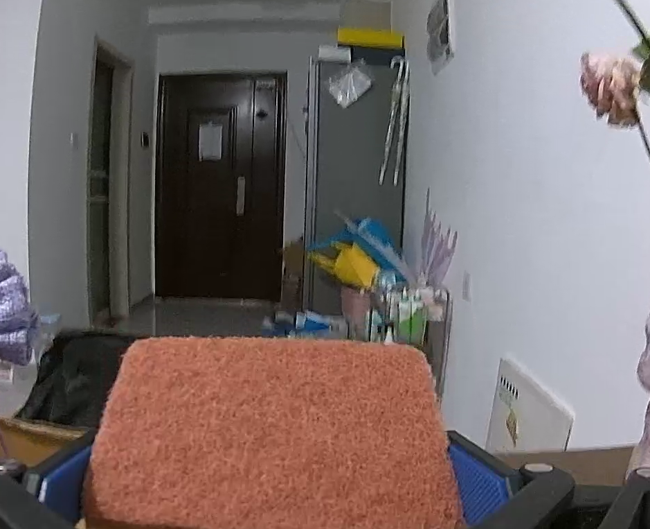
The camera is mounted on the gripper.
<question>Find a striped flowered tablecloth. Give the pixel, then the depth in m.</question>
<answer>This photo doesn't show any striped flowered tablecloth.</answer>
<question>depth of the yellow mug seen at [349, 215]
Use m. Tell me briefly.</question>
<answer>There isn't a yellow mug in this view.</answer>
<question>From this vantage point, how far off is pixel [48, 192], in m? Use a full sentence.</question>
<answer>From the look of it, pixel [48, 192] is 2.59 m from the camera.</answer>
